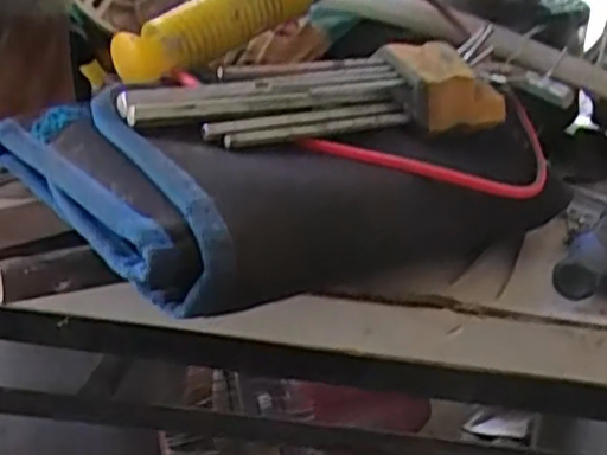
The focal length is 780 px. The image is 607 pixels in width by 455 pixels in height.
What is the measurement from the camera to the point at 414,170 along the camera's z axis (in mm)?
305

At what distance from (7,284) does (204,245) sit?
8.3cm

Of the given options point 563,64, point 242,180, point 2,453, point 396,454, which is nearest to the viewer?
point 242,180

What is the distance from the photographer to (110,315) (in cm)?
33.0

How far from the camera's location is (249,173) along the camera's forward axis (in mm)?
278

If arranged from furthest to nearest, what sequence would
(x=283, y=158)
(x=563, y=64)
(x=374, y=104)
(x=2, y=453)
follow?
(x=2, y=453) > (x=563, y=64) > (x=374, y=104) > (x=283, y=158)

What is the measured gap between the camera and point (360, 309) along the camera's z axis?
32.7 cm

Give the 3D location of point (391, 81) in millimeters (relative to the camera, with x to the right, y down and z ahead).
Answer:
(39, -65, 349)

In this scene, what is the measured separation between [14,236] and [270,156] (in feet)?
0.356

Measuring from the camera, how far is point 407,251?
12.81 inches

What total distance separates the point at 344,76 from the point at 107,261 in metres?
0.139

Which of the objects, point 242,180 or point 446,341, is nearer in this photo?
point 242,180

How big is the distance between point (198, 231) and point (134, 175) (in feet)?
0.134

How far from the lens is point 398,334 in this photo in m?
0.331

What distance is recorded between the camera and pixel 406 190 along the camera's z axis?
0.309 metres

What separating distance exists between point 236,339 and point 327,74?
12.1cm

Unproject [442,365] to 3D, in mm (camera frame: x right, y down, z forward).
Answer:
(60, 59, 335)

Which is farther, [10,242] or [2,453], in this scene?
[2,453]

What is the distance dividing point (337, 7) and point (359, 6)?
0.090 ft

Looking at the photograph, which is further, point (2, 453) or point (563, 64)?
point (2, 453)

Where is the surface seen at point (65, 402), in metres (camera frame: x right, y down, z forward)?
(-0.139, 0.102, 0.455)

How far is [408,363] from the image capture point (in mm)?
338

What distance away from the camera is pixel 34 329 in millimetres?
358
